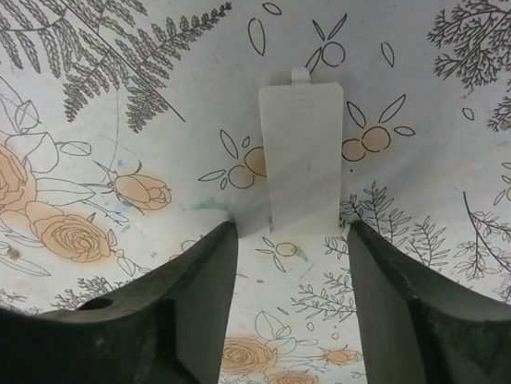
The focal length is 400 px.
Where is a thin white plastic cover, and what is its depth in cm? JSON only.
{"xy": [303, 105], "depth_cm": 11.6}
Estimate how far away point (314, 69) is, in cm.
11.1
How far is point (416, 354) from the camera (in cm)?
6.6
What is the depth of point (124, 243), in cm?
15.4
